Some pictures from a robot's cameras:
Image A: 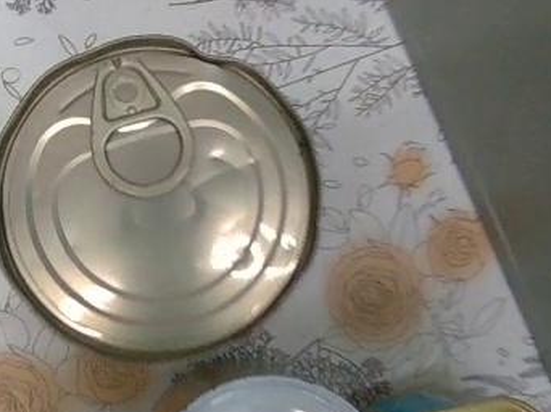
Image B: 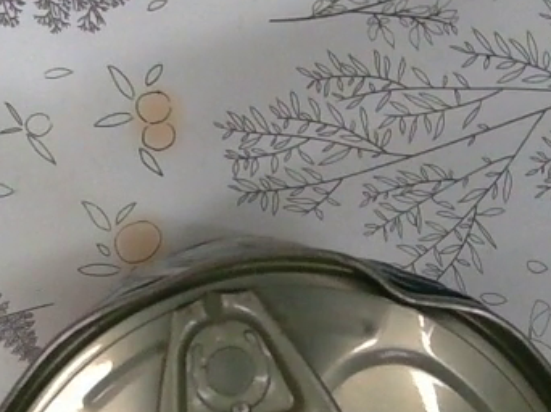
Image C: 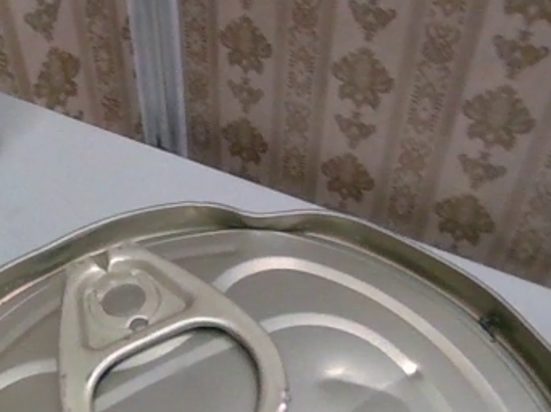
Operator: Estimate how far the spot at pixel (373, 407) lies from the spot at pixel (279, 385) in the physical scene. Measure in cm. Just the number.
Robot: 1.1
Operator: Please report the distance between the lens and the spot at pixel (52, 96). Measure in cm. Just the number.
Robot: 65.1
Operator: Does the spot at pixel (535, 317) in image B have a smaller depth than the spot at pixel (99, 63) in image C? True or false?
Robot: true
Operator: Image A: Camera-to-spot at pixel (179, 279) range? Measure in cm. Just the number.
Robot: 13.9
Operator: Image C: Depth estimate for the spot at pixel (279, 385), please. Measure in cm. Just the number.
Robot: 7.5
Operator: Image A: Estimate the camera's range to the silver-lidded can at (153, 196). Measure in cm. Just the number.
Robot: 14.0
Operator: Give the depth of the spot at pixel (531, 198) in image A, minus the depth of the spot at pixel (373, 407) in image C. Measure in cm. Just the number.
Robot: 15.8
